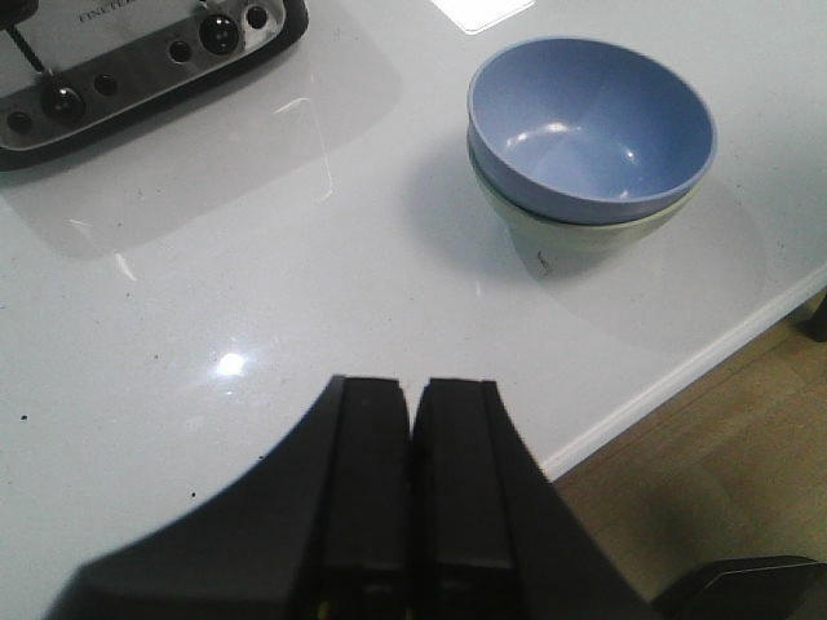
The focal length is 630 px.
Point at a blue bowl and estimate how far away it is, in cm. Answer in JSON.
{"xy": [587, 132], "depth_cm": 39.9}
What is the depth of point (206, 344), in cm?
37.4
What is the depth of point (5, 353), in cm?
38.5
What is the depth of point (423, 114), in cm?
45.7
